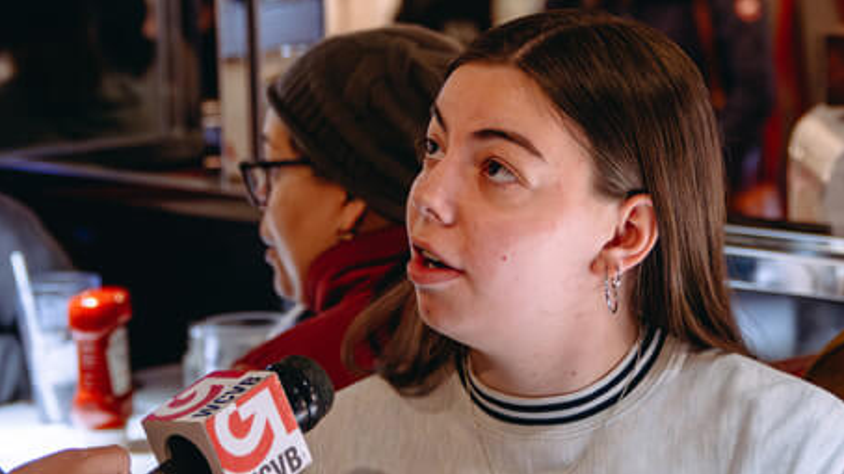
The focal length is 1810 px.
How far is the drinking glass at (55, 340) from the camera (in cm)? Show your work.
Endpoints: (74, 270), (43, 421)
Real size ~ 28.0 cm
Apparent size = sqrt((74 - 43)**2 + (421 - 270)**2) = 154 px
Depth = focal length * real size / apparent size = 1810 * 28.0 / 154 = 329.1 cm
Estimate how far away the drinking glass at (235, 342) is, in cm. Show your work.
Endpoints: (183, 358), (290, 315)
Real size ~ 19.6 cm
Apparent size = sqrt((290 - 183)**2 + (358 - 315)**2) = 115 px
Depth = focal length * real size / apparent size = 1810 * 19.6 / 115 = 308.5 cm
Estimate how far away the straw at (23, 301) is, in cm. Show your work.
Endpoints: (18, 250), (33, 341)
Real size ~ 16.7 cm
Apparent size = sqrt((33 - 18)**2 + (341 - 250)**2) = 92 px
Depth = focal length * real size / apparent size = 1810 * 16.7 / 92 = 328.6 cm
